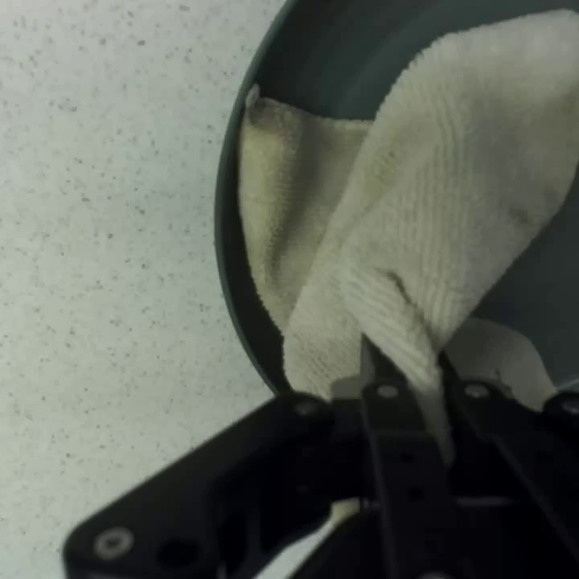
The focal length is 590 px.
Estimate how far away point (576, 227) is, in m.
0.26
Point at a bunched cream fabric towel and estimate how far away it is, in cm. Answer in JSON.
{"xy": [453, 184], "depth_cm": 15.4}
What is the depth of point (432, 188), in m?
0.15
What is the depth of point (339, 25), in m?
0.20
